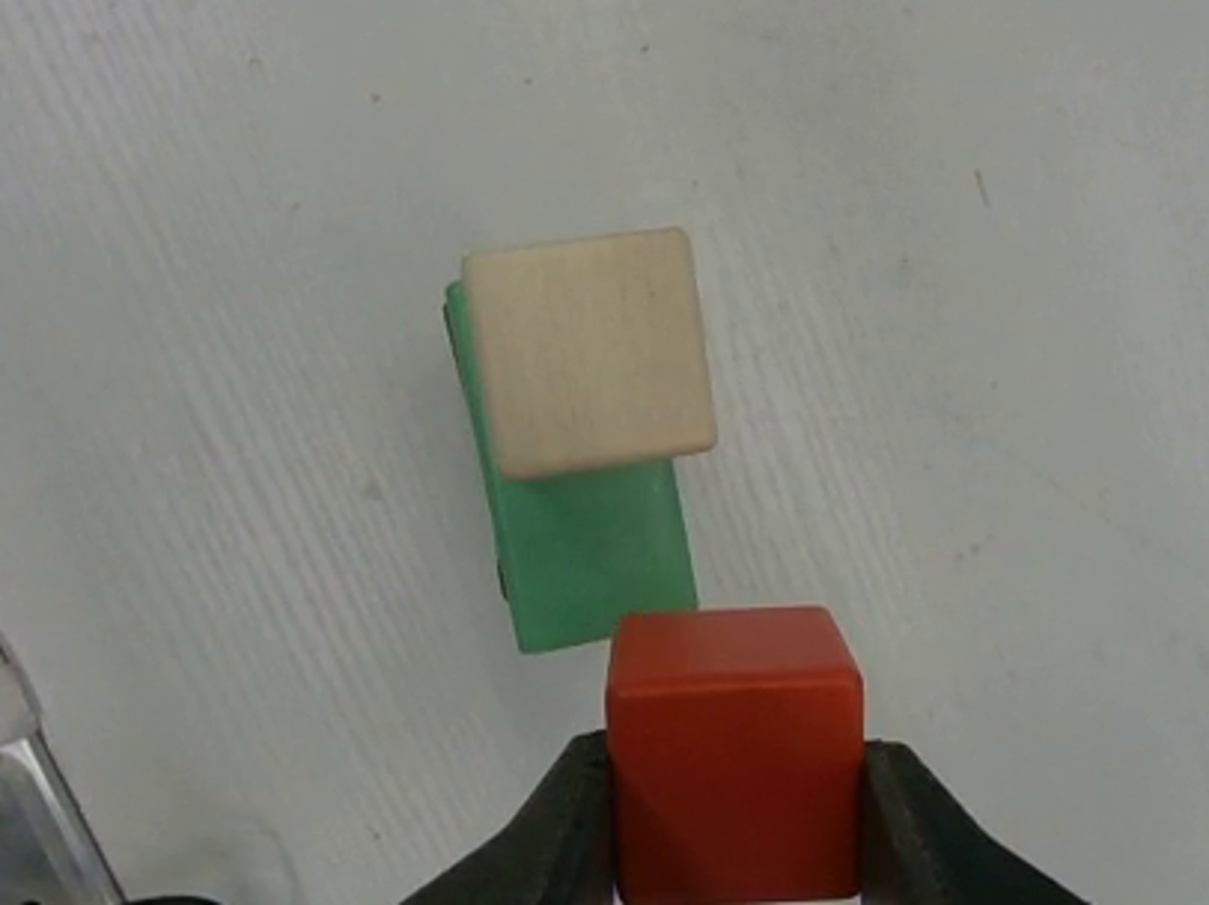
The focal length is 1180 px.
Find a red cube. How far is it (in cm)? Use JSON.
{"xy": [734, 710], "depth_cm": 12.9}
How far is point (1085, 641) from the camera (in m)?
0.33
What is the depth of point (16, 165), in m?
0.26
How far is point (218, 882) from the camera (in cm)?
29.5
